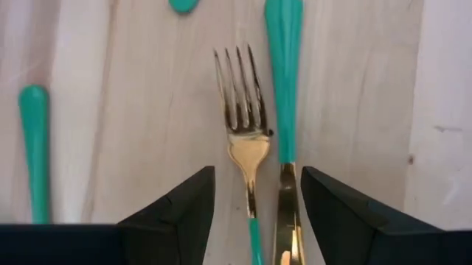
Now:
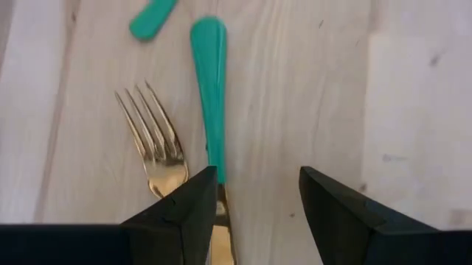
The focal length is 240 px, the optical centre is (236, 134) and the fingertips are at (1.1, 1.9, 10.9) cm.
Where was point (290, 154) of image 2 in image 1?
[334, 125]
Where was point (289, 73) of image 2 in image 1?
[331, 41]
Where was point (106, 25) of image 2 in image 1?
[146, 0]
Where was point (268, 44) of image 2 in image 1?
[309, 11]
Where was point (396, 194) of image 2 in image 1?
[449, 165]
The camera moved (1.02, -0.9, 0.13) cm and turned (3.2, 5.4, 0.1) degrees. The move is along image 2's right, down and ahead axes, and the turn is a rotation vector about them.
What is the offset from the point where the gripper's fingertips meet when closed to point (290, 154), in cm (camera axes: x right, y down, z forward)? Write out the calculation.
Same point in image 1: (334, 125)
Lens distortion: small
Corrected for the turn = (334, 125) rotated by (-3.2, -5.4, -0.1) degrees = (308, 138)
Parallax in x = 308 − 290 = 18 px
Pixels from centre = 308 − 236 = 72 px
Depth = (focal length × move right − pixels from centre × move ahead) ÷ parallax = (240 × 1.02 − 72 × 0.13) ÷ 18 = (244.8 − 9.36) ÷ 18 = 235.44 ÷ 18 = 13.1 cm
Right of the camera = (x − centre x) × depth ÷ focal length = (290 − 236) × 13.1 ÷ 240 = 2.9 cm
Down from the camera = (y − centre y) × depth ÷ focal length = (154 − 134) × 13.1 ÷ 240 = 1.1 cm
From the fingertips = (right, down, depth) − fingertips = (2.9, 1.1, 13.1) − (1.1, 1.9, 10.9) = (1.8, -0.8, 2.2) cm
Between the fingers? no
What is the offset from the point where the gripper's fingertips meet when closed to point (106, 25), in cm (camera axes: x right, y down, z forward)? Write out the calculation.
Same point in image 1: (146, 0)
Lens distortion: small
Corrected for the turn = (146, 0) rotated by (-3.2, -5.4, -0.1) degrees = (122, 12)
Parallax in x = 122 − 106 = 16 px
Pixels from centre = 122 − 236 = -114 px
Depth = (focal length × move right − pixels from centre × move ahead) ÷ parallax = (240 × 1.02 − (-114) × 0.13) ÷ 16 = (244.8 − (-14.82)) ÷ 16 = 259.62 ÷ 16 = 16.2 cm
Right of the camera = (x − centre x) × depth ÷ focal length = (106 − 236) × 16.2 ÷ 240 = -8.8 cm
Down from the camera = (y − centre y) × depth ÷ focal length = (25 − 134) × 16.2 ÷ 240 = -7.4 cm
From the fingertips = (right, down, depth) − fingertips = (-8.8, -7.4, 16.2) − (1.1, 1.9, 10.9) = (-9.9, -9.3, 5.3) cm
Between the fingers? no
